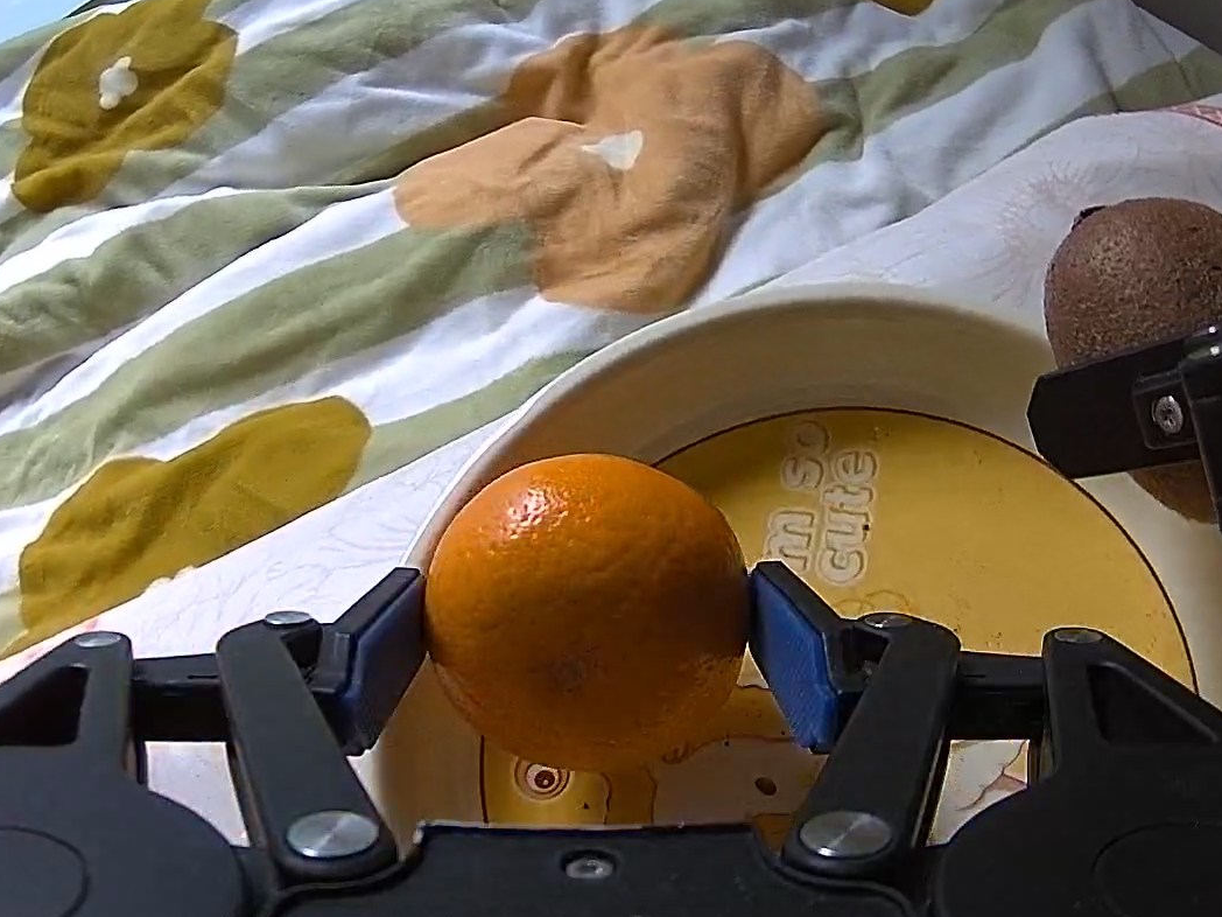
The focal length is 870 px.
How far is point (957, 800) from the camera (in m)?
0.155
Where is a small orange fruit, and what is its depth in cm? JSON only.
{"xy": [587, 607], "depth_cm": 12.4}
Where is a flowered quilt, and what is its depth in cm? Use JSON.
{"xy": [237, 238], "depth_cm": 57.8}
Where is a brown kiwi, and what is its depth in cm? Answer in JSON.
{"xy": [1143, 270], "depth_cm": 12.1}
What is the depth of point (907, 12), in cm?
61.1
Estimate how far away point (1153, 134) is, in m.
0.269
